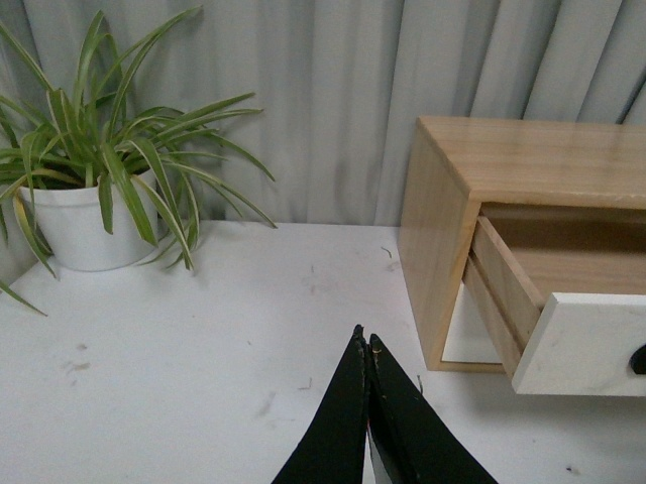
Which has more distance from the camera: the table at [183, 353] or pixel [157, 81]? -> Farther: pixel [157, 81]
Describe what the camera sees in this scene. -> A leafy potted plant and a small cabinet with an open drawer stand on a pale, slightly marked surface, with a curtain hanging behind them. The dark, pointed tips of the gripper reach in from the bottom of the picture.
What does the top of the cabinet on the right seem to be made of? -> Wood, or something wood-look
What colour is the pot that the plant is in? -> White
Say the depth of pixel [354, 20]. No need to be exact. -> It's about 21 inches away.
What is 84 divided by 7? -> 12
